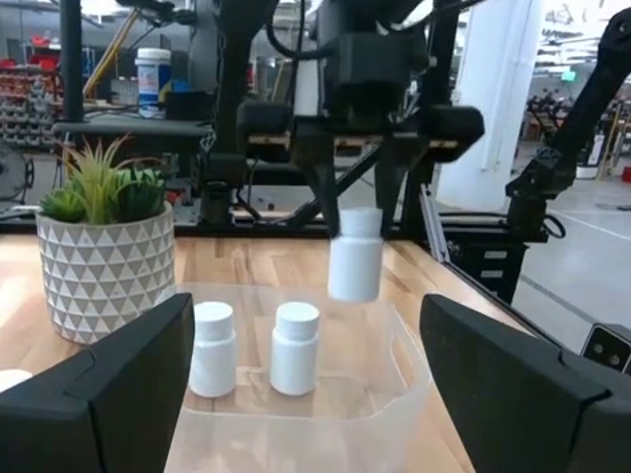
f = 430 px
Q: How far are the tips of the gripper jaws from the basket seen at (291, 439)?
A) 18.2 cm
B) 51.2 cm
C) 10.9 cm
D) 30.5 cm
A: A
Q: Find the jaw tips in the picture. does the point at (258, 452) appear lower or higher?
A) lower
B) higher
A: A
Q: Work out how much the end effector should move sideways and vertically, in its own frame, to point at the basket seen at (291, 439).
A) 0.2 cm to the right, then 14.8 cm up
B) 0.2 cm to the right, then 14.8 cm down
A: B
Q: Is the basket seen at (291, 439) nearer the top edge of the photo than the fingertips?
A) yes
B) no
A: B
